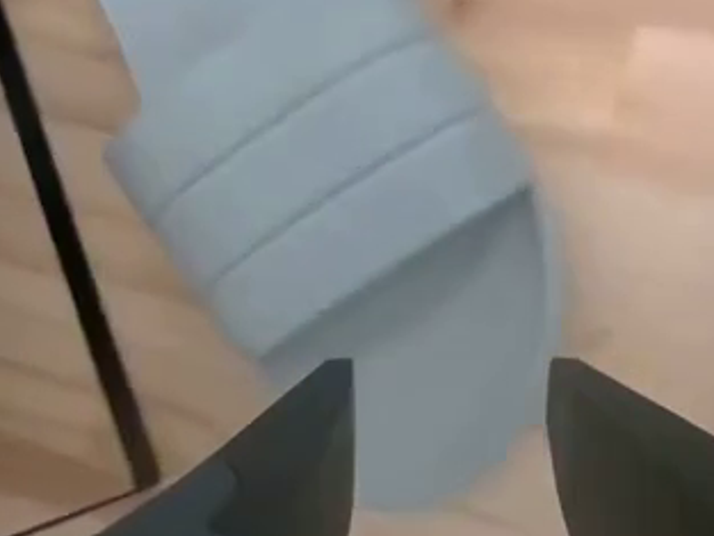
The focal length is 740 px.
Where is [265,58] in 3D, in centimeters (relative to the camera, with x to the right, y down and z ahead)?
(-2.5, -5.9, 20.8)

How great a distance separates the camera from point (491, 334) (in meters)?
0.210

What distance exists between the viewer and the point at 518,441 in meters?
0.211

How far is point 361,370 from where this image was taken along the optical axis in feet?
0.719

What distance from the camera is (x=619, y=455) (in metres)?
0.081

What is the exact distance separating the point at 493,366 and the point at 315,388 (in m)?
0.126

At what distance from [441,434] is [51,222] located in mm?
167

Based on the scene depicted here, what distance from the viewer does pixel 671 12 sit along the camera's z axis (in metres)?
0.217

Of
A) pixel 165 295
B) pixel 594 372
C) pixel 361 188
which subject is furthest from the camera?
pixel 165 295

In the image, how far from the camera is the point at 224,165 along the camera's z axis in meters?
0.208

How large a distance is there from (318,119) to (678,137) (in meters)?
0.106

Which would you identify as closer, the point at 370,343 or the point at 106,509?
the point at 370,343

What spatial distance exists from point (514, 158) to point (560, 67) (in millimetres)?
40

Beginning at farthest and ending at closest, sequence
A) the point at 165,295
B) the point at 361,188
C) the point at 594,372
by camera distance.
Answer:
the point at 165,295 > the point at 361,188 > the point at 594,372

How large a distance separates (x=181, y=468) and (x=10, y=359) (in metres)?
0.082

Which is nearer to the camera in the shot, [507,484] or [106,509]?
[507,484]

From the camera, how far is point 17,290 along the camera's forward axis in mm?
283

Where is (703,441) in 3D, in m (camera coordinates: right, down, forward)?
(0.036, 0.018, 0.076)

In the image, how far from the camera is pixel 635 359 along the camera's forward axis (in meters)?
0.210

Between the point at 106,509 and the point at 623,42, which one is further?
the point at 106,509

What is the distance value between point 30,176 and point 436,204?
0.167 meters

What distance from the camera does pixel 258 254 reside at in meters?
0.210

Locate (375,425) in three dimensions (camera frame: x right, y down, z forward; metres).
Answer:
(0.006, 0.046, 0.217)
